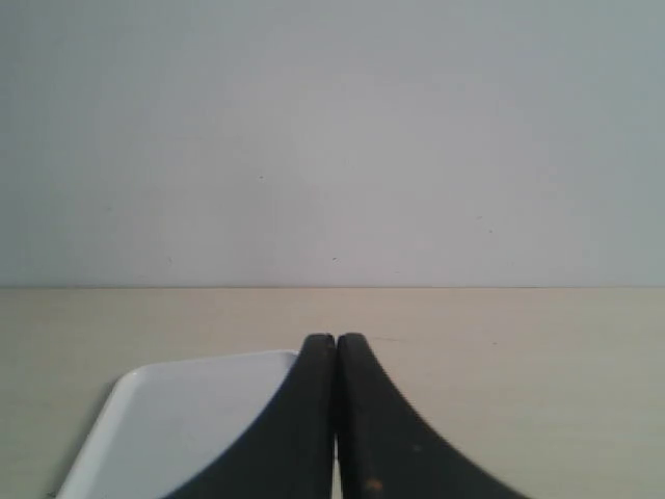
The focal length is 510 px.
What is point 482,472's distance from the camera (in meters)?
0.067

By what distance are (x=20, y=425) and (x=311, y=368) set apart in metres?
0.514

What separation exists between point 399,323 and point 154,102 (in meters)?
0.421

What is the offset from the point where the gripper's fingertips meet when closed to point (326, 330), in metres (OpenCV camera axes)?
(-0.006, 0.090, 0.507)

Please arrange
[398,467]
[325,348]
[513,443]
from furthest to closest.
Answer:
[513,443]
[325,348]
[398,467]

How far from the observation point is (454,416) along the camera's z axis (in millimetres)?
467

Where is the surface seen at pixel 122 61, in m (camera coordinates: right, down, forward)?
(-0.262, -0.210, 0.649)

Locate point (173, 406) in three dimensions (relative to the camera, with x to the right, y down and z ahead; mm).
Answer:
(-152, 171, 498)

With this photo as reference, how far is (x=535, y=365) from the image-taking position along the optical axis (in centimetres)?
53.7

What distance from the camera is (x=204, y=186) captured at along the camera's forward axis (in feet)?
2.311

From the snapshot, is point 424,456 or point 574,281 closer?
point 424,456

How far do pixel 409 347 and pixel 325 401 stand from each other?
1.675ft

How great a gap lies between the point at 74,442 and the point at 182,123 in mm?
392

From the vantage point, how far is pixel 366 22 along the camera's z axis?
1.970ft

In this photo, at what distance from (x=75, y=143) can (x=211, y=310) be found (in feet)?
0.954

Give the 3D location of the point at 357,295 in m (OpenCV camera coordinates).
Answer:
(0.038, 0.092, 0.712)

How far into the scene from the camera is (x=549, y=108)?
618 mm

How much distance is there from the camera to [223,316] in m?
0.677

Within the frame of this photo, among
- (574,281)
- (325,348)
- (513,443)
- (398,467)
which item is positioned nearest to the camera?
(398,467)

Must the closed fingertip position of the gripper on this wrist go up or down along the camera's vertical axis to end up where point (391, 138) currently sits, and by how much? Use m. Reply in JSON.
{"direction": "up", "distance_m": 0.149}

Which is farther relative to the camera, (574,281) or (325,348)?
(574,281)

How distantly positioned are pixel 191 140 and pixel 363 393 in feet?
2.094

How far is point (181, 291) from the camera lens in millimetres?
760

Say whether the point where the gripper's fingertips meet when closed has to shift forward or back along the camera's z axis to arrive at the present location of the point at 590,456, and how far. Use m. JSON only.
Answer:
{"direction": "forward", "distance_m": 0.294}

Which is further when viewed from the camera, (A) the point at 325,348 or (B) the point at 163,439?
(B) the point at 163,439

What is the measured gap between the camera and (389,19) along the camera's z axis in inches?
23.48

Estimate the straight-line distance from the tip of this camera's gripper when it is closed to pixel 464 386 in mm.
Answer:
427
